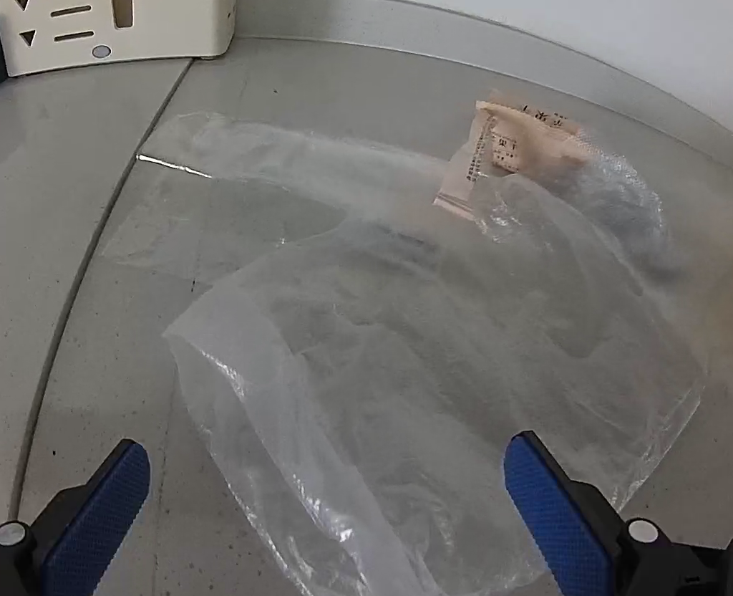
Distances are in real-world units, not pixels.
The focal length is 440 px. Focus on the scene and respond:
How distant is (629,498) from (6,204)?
317 mm

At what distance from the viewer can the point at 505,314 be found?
0.183m

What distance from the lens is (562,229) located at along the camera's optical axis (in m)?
0.232

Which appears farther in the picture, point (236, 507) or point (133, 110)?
point (133, 110)

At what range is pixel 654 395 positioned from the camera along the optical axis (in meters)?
0.171

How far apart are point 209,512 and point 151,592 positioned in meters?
0.030

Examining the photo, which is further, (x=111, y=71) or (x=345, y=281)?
(x=111, y=71)

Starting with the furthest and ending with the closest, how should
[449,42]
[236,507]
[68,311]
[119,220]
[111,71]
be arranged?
[449,42]
[111,71]
[119,220]
[68,311]
[236,507]

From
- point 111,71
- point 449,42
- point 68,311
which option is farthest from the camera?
point 449,42

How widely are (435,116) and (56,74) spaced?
31.3 cm

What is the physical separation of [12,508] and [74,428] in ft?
0.117

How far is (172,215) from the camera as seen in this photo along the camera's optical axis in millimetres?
184

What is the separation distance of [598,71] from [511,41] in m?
0.114

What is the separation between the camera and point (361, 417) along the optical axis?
0.460 feet

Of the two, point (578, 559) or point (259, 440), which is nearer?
point (578, 559)

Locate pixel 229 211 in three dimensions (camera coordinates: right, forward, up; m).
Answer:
(-0.061, 0.191, 0.039)

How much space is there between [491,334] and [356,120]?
168 mm

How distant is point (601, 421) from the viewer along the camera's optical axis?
0.157 m

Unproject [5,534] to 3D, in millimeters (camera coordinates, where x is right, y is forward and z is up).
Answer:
(-66, 52, -43)

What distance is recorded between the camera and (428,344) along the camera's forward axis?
0.540ft

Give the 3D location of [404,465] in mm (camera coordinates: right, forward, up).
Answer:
(12, 132, -52)

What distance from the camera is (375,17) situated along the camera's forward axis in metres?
0.354

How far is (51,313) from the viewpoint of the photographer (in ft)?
0.456
